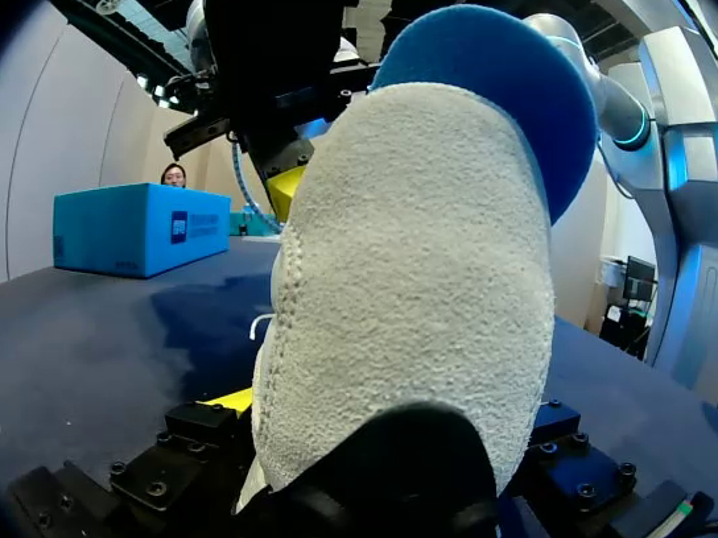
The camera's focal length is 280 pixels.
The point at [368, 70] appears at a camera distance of 13.3 cm.
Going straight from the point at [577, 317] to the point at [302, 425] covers 308.9 cm.
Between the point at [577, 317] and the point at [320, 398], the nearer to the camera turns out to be the point at [320, 398].
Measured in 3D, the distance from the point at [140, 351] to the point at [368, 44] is 505.6 cm.
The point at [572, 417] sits 5.5 cm from the camera.
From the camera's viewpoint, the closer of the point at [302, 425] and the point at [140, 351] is the point at [302, 425].
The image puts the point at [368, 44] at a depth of 349.9 cm.
